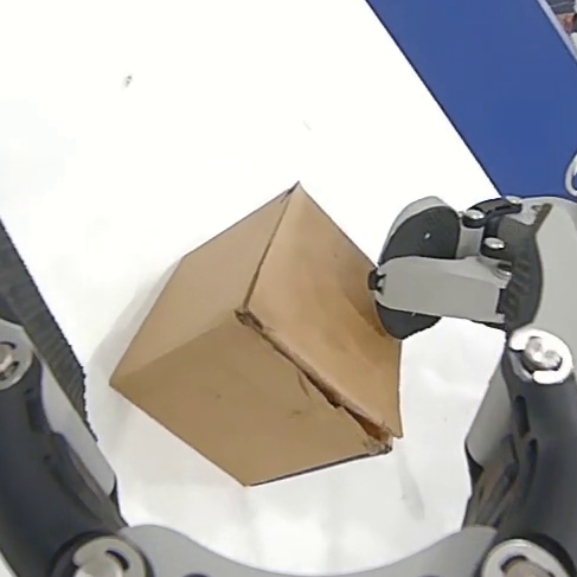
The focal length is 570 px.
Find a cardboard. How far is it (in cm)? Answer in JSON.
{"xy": [261, 353], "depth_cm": 19.5}
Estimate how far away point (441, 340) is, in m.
0.452
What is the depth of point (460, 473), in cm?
38.7
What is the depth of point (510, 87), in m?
1.060
